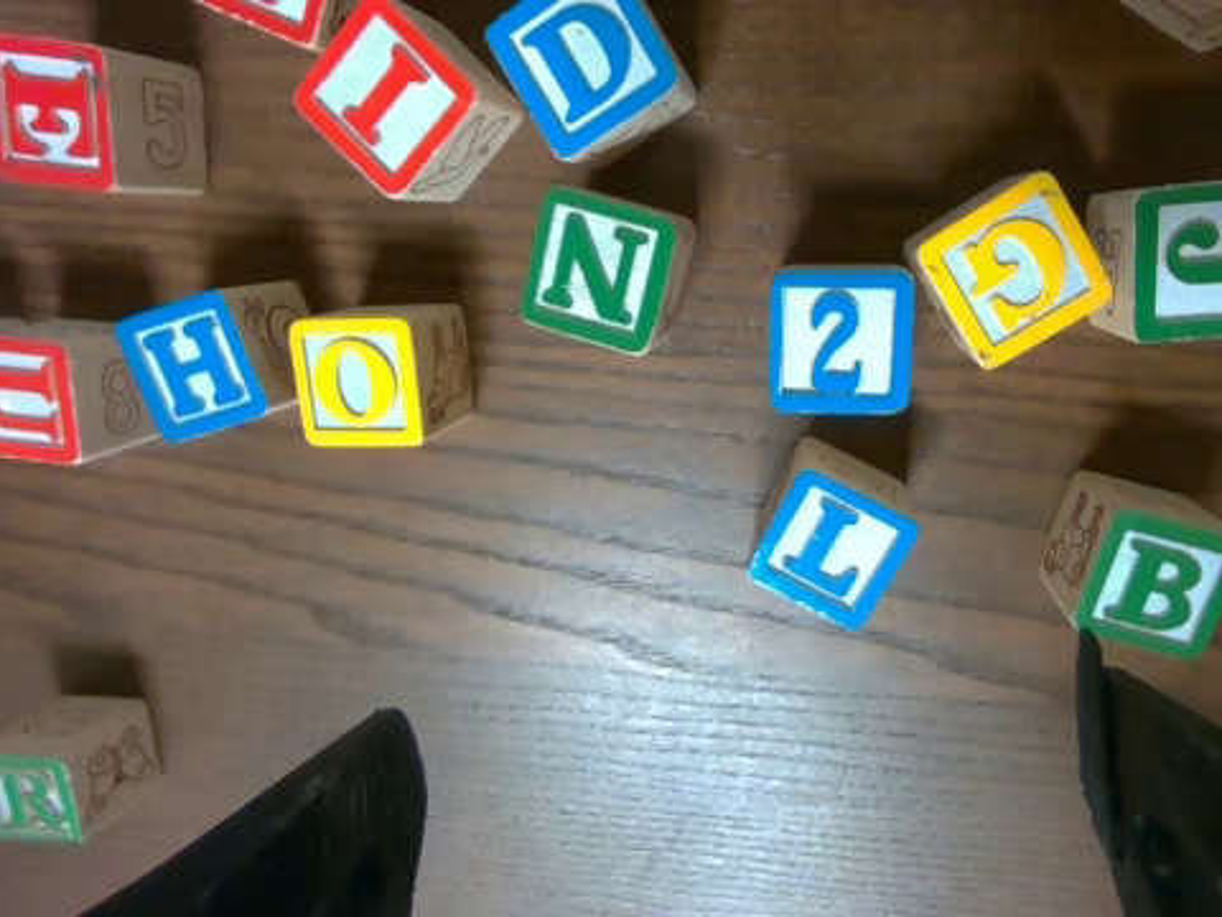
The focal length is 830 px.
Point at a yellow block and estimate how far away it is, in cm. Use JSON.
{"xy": [352, 352], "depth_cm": 18.6}
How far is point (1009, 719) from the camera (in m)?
0.23
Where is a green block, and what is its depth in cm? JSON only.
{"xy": [1172, 564], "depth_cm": 18.0}
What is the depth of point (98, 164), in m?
0.18
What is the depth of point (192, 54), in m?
0.20
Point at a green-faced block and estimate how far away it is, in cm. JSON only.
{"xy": [612, 255], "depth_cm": 17.4}
